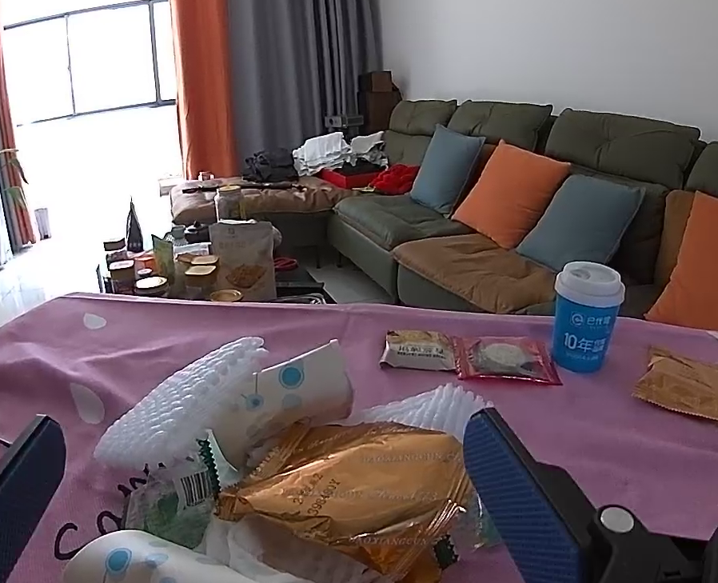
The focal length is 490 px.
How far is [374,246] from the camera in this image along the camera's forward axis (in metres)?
2.061

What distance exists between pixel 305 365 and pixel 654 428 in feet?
0.828

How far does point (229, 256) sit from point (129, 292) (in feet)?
0.890

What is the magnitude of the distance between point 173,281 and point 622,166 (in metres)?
1.506

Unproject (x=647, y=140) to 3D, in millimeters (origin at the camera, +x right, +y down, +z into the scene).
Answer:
(1028, -501, 1439)

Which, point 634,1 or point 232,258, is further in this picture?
point 634,1

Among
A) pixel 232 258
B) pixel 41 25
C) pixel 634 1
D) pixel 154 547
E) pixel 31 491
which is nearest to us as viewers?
pixel 31 491

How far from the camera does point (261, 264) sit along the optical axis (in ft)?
3.997

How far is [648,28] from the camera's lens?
4.672 ft

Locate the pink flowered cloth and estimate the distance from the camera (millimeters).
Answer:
[657,489], 240 millimeters

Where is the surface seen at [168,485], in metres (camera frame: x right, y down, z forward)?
(-0.082, 0.088, 0.195)

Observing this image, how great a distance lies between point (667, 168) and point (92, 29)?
3.986 metres

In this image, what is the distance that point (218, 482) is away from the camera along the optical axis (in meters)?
0.216

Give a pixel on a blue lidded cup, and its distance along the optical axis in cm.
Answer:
[585,317], 35.1 cm

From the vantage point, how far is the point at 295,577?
0.145 meters

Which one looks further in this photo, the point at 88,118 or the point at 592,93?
the point at 88,118

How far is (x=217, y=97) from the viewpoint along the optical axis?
3.378 meters

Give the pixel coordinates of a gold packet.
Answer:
(681, 385)

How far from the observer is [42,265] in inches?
110.31

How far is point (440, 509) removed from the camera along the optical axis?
163mm
